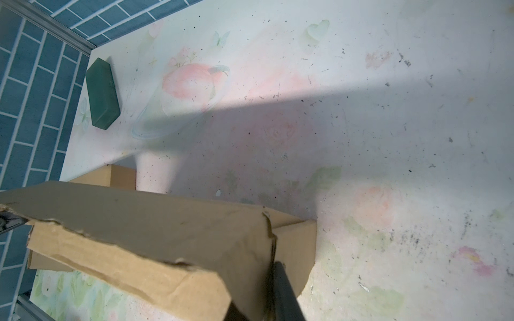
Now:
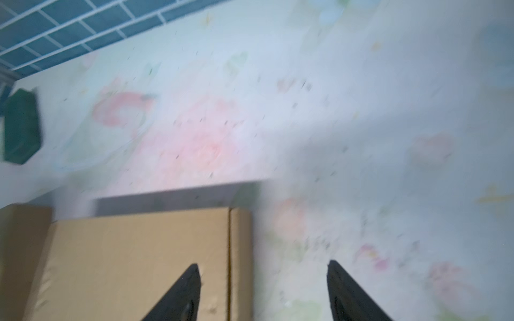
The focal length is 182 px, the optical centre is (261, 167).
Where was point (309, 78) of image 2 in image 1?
[410, 51]
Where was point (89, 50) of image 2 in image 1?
[153, 18]
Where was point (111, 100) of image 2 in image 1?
[180, 71]
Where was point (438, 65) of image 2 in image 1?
out of view
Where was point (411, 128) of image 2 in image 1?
out of view
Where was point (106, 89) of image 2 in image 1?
[174, 60]
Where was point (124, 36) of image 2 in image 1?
[187, 2]
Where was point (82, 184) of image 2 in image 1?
[159, 151]
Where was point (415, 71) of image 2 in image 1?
out of view
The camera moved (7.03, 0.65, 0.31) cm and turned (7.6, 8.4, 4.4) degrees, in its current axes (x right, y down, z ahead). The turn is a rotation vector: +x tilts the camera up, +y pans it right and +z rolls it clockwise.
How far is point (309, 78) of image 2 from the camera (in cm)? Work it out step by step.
Same point in image 1: (410, 51)
Lens distortion: small, but non-square pixels can throw off triangulation
Estimated depth ≈ 26.7 cm
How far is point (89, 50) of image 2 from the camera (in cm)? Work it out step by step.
Same point in image 1: (153, 18)
Lens distortion: small, but non-square pixels can throw off triangulation
Estimated depth ≈ 50.1 cm
